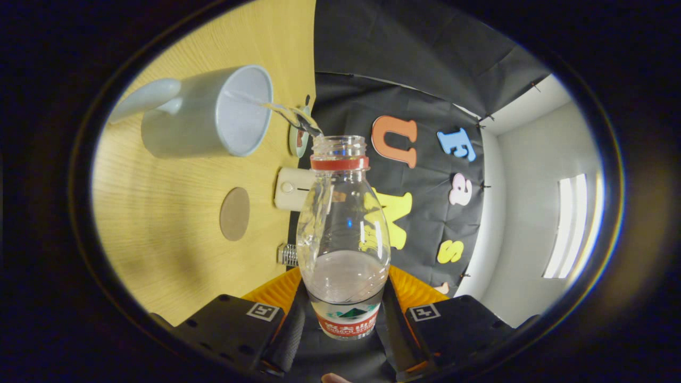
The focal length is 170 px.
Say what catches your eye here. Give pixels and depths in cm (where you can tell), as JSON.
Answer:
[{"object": "counter", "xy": [175, 234]}, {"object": "small cream box", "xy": [291, 189], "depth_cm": 43.7}, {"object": "pale cup", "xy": [213, 114], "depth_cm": 5.6}, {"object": "round coaster", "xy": [234, 214], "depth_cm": 25.2}]

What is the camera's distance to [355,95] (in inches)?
32.21

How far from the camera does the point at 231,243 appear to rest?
0.24 m

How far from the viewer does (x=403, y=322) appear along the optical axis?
0.06 metres

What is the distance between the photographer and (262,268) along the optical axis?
36.8cm

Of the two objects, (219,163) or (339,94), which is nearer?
(219,163)

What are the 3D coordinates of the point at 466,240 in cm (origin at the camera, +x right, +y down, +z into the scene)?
(92.2, 37.0, 105.6)

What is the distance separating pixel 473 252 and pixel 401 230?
835 millimetres

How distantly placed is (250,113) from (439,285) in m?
1.44

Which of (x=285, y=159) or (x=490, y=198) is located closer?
(x=285, y=159)

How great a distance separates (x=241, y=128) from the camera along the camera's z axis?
0.10 m

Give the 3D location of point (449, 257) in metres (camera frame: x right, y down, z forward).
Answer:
(0.736, 0.483, 1.012)

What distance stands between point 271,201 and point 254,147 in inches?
13.27

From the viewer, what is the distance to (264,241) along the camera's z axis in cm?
39.1

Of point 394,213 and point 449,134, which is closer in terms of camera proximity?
point 394,213

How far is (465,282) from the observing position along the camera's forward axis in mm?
1120

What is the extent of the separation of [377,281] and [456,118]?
58.94 inches

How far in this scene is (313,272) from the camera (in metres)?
0.09
